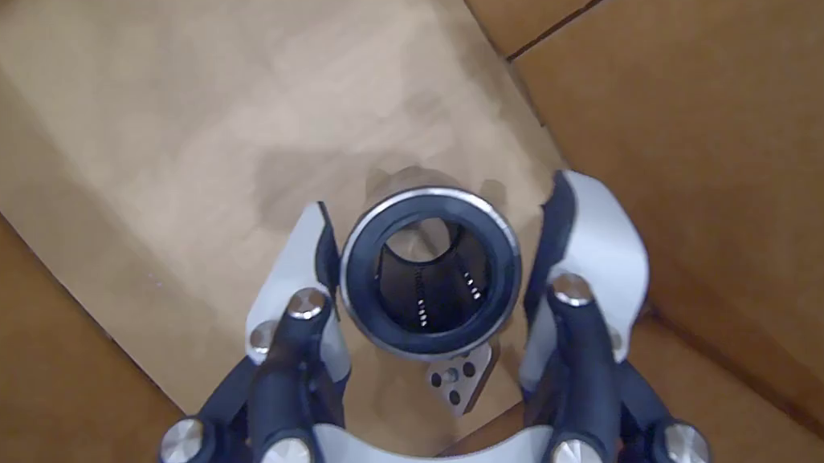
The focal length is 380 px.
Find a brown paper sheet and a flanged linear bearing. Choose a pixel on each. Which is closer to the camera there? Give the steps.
Brown paper sheet: pixel (189, 38), depth ~ 14.6 cm
Flanged linear bearing: pixel (380, 325), depth ~ 10.5 cm
Depths: 10.5 < 14.6
Answer: flanged linear bearing
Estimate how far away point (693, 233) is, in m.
0.12
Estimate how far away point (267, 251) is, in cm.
16.6
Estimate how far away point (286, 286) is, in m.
0.09
